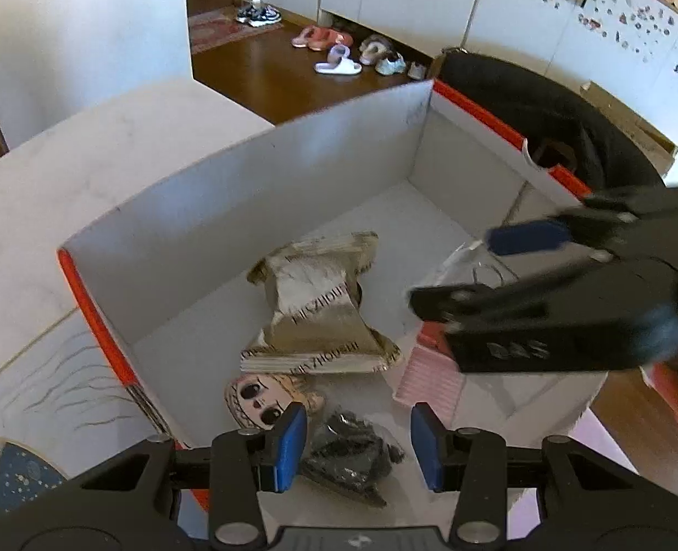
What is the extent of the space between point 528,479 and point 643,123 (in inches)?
65.17

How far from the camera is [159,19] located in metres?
0.928

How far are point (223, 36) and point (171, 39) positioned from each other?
144.7cm

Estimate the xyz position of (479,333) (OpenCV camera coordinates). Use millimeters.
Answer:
(48, 19, 133)

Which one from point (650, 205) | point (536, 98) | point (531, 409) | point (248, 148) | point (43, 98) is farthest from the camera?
point (43, 98)

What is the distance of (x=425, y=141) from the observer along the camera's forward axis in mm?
326

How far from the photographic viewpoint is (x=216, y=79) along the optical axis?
188.4 centimetres

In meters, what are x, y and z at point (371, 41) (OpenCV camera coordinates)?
(0.166, -1.324, 2.045)

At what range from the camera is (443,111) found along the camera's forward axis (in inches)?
11.47

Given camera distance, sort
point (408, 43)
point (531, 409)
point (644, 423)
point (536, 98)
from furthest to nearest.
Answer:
point (408, 43) > point (644, 423) > point (536, 98) > point (531, 409)

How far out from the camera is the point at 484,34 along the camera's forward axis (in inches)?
60.34

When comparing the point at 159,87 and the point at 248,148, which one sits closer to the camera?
the point at 248,148

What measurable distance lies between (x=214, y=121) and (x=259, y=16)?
246.8 centimetres

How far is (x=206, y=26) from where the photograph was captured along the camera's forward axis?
2.278 metres

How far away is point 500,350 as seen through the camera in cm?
12.9

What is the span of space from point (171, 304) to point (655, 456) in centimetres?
137.8

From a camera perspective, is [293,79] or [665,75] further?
[293,79]

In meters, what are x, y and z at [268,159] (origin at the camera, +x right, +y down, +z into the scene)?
(-0.042, -0.069, 0.234)

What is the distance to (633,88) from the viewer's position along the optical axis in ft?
3.805

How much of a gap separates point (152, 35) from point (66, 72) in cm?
26.7

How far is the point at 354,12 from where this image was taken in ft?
6.514

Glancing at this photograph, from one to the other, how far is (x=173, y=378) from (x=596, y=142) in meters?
0.542

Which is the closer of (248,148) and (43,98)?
(248,148)
